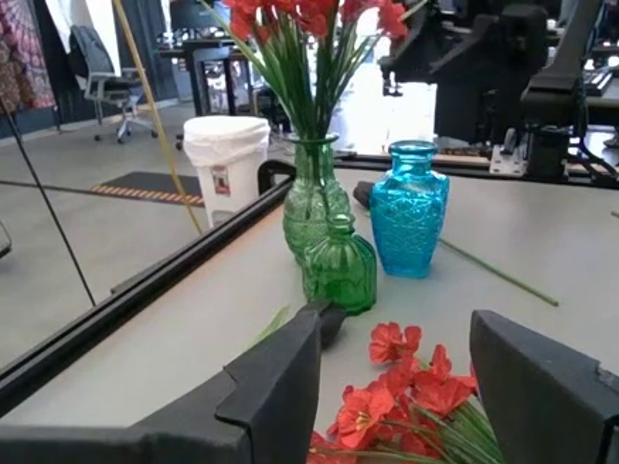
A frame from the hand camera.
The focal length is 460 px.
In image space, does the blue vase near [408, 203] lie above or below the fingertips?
above

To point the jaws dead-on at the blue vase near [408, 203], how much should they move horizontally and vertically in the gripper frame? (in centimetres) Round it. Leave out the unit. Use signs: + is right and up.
[4, -4]

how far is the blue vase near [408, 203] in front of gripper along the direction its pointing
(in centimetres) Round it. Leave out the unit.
32

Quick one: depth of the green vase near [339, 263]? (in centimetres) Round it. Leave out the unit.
39

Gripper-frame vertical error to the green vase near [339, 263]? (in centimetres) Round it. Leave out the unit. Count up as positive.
-8

